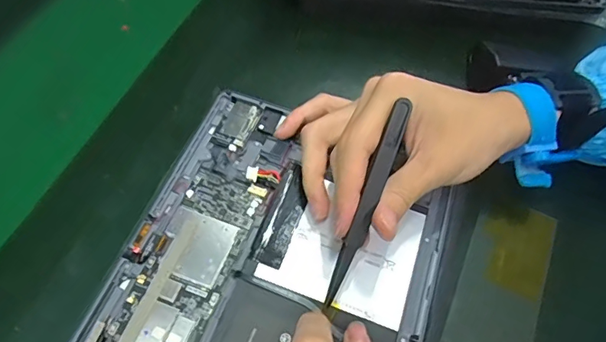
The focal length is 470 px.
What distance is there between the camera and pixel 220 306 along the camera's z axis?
25.2 cm

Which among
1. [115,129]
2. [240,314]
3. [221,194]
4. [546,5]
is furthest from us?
[546,5]

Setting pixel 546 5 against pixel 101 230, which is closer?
pixel 101 230

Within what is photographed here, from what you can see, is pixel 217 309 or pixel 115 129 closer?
pixel 217 309

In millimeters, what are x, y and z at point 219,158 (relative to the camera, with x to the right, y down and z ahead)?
(-53, -8, 300)

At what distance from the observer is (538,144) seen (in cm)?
29.1

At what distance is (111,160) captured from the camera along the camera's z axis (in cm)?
32.7

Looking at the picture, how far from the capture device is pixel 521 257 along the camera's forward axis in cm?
30.7

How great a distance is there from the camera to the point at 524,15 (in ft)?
1.31

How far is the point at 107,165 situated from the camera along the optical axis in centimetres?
32.4

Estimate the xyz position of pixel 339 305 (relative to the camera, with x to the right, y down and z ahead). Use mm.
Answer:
(20, 72, 255)

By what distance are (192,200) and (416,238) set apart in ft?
0.44

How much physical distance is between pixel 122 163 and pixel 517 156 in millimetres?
264

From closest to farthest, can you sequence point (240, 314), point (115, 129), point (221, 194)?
point (240, 314), point (221, 194), point (115, 129)

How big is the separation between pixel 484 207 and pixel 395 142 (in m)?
0.11

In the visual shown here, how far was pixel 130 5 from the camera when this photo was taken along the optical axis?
0.43 m

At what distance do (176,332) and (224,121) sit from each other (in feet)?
0.45

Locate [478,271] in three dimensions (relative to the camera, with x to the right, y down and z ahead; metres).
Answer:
(0.110, 0.063, 0.295)

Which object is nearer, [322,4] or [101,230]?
[101,230]

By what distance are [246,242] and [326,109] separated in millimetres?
101

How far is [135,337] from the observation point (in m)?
0.24

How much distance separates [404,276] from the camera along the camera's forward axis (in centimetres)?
26.5

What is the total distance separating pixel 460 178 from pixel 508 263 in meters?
0.08
